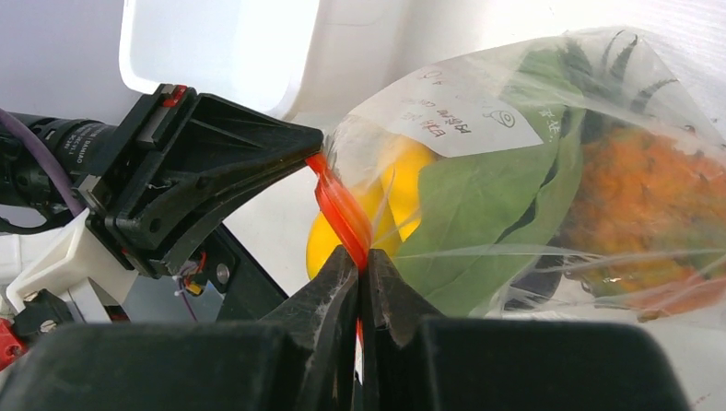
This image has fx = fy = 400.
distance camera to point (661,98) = 0.28m.
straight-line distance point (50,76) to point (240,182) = 0.60m.
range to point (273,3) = 0.51m.
